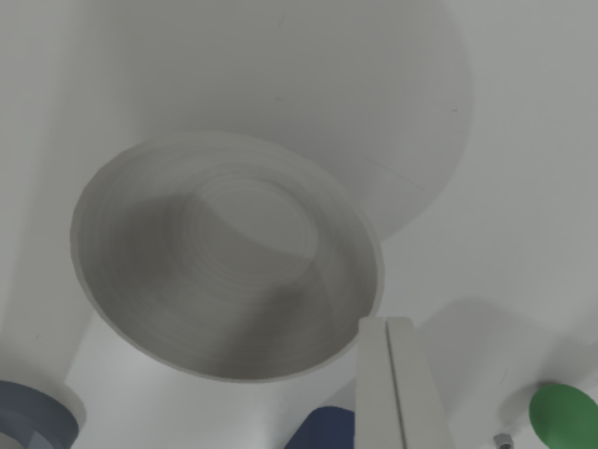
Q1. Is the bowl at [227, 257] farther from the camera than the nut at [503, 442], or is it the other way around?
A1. The nut

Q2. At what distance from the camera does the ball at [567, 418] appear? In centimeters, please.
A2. ~19.5 cm

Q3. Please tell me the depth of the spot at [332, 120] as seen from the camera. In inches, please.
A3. ~6.1 in

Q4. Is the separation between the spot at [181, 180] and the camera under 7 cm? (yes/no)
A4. No

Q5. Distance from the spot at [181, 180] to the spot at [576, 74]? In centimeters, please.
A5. ~17.6 cm

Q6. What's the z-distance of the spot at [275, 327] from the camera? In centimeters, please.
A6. ~19.1 cm

